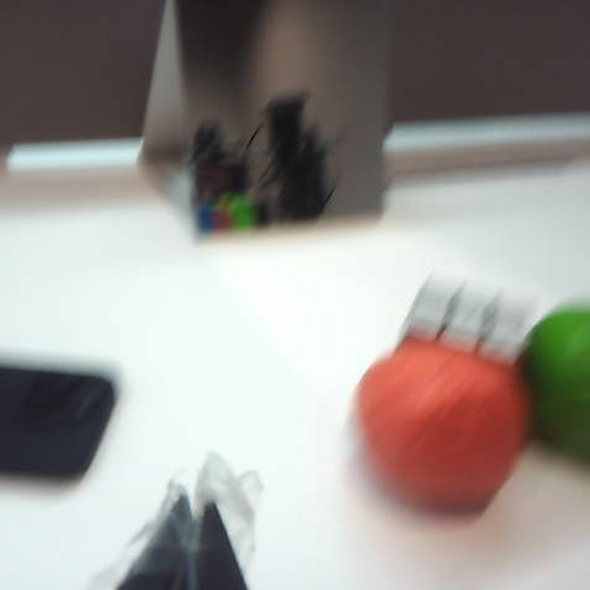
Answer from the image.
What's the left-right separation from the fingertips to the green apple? Right: 161 mm
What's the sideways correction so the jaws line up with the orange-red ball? Right: 85 mm
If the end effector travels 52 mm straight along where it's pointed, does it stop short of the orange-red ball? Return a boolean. True
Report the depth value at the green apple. Approx. 261 mm
